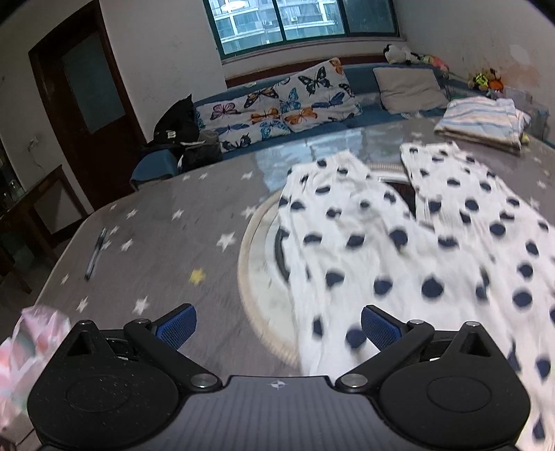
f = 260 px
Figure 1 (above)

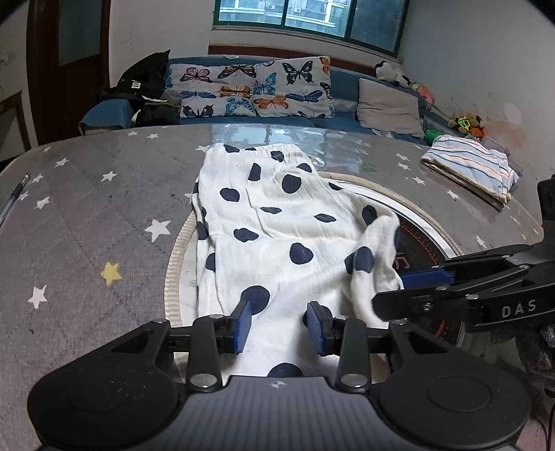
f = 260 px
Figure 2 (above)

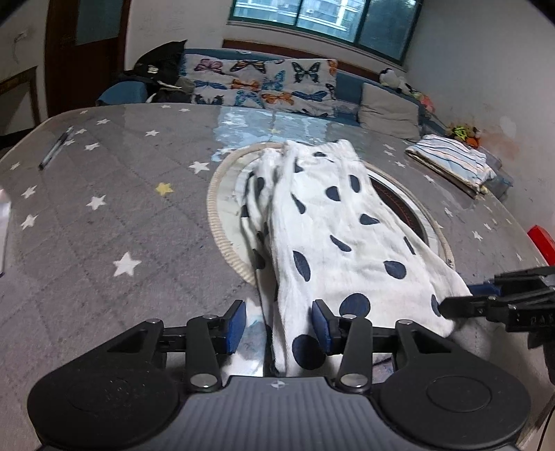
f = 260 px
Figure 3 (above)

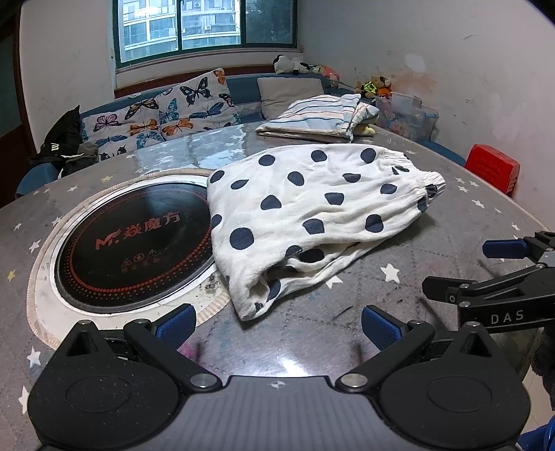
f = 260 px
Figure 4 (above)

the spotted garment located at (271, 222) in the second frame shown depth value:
8.9 inches
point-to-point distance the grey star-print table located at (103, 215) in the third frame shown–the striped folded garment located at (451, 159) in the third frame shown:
25.9 inches
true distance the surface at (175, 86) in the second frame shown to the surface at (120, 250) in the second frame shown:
64.2 inches
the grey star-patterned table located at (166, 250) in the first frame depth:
13.0 inches
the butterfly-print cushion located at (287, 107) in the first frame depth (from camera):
64.1 inches
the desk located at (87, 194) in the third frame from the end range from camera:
9.4 inches
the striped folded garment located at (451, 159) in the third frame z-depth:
19.1 inches
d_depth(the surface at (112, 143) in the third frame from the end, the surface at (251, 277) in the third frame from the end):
6.3 inches
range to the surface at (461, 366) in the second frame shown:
2.2 inches
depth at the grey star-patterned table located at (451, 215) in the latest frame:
11.3 inches
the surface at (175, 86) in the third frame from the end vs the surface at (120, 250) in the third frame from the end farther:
the surface at (175, 86) in the third frame from the end
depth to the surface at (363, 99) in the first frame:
67.3 inches
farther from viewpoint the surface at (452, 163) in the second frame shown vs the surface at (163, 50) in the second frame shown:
the surface at (163, 50) in the second frame shown
